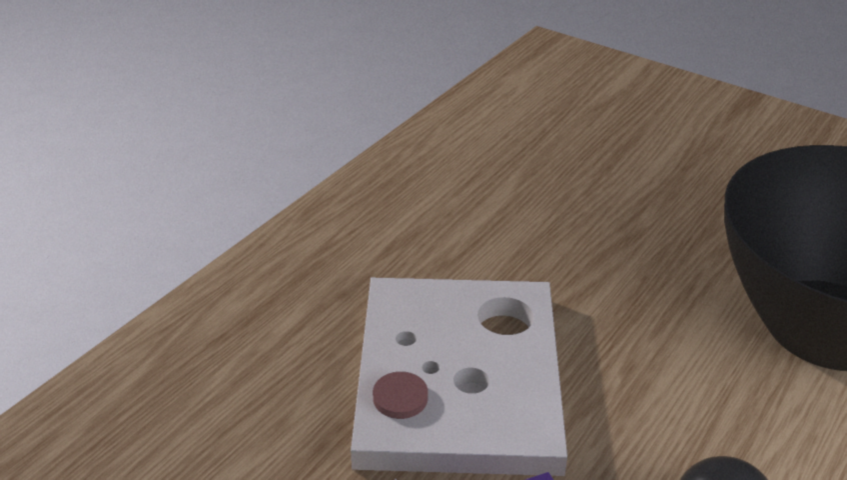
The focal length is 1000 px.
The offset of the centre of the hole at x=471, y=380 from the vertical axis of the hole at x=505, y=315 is 0.079 metres.
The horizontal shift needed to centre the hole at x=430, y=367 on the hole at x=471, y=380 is 0.034 metres.
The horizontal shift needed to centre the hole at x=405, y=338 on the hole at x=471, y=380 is 0.068 metres.
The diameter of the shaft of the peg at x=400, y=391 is 0.041 metres.
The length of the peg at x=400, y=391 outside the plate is 0.007 metres.
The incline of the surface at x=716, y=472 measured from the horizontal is 21 degrees.
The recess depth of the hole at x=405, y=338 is 0.009 metres.
